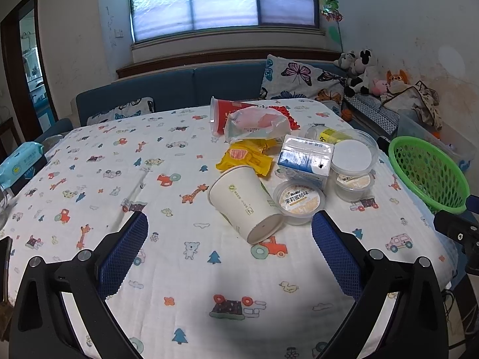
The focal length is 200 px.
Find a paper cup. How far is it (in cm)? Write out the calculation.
Position in the image: (238, 194)
Opposite edges: (221, 174), (274, 231)
Size in pixels = sqrt((274 - 221)^2 + (231 - 174)^2) = 78 px
Real size ≈ 9.9 cm
Depth = focal length * real size / size in pixels = 200 * 9.9 / 78 = 25.4 cm
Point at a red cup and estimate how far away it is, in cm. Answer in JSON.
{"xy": [220, 107], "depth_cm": 45.3}
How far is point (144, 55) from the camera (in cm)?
183.6
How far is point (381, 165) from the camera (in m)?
0.326
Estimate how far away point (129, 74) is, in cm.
154.5
